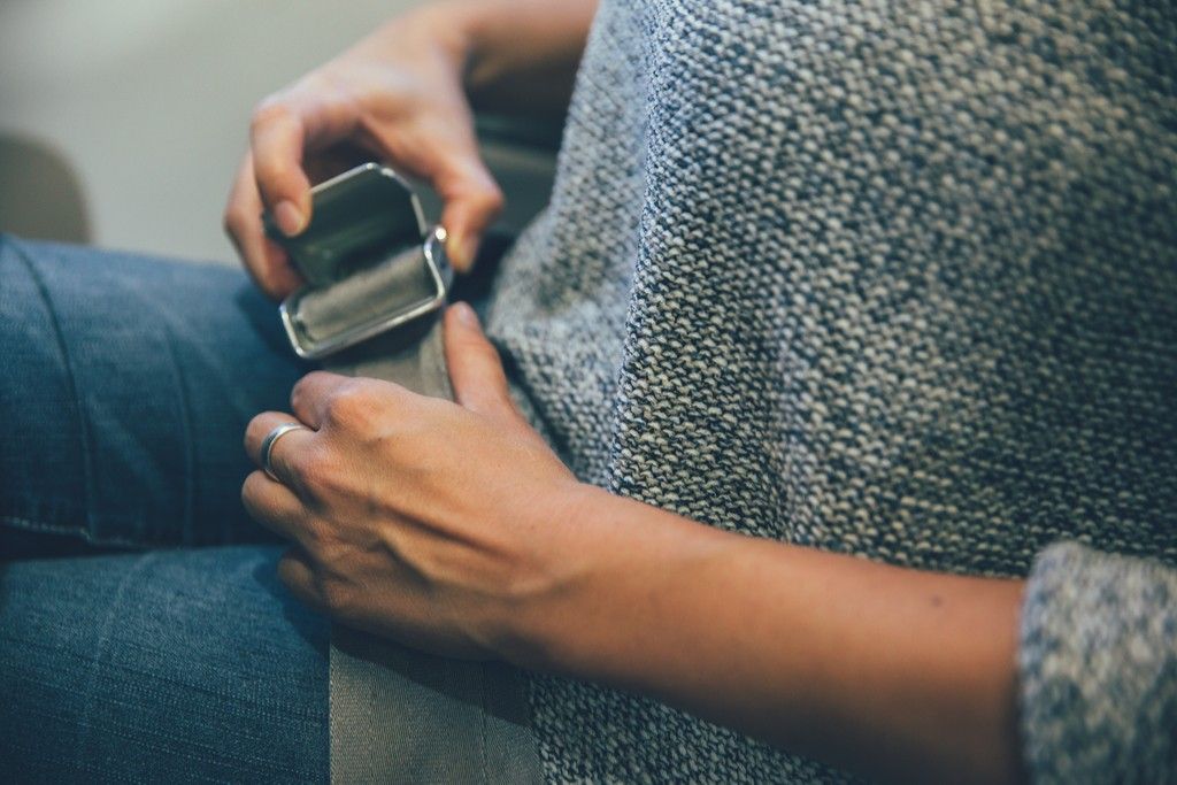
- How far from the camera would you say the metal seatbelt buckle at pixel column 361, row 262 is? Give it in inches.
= 16.2
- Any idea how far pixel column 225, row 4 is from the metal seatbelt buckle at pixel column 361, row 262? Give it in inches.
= 9.4
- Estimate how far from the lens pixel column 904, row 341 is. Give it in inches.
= 11.7
